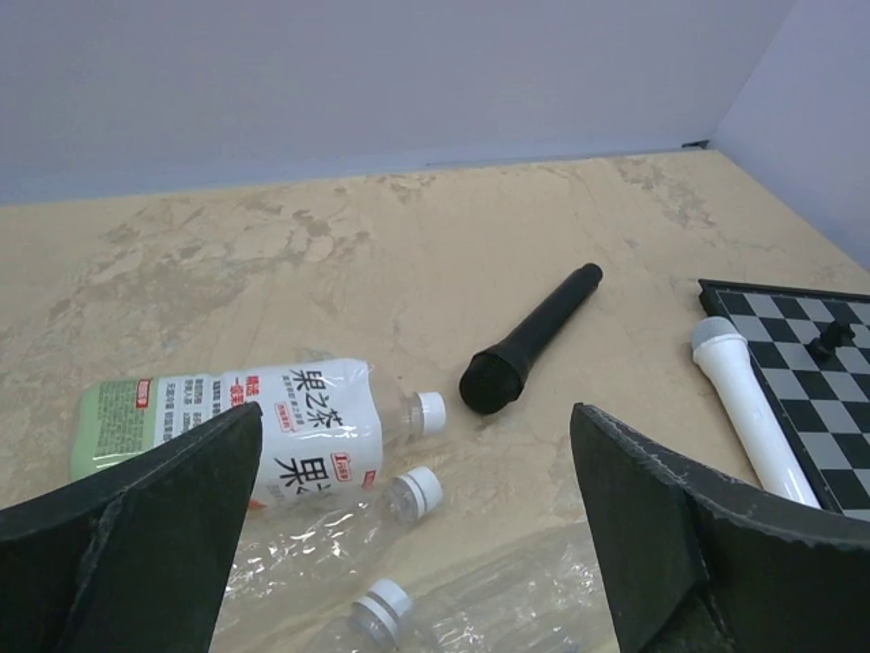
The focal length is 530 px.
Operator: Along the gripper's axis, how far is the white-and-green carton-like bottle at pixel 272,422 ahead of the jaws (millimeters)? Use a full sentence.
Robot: For the fingertips to be even with the white-and-green carton-like bottle at pixel 272,422, the arm must advance 89mm.
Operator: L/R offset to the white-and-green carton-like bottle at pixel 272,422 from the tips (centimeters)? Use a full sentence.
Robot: In the left-right direction, the white-and-green carton-like bottle at pixel 272,422 is displaced from the claw by 9.3cm to the left.
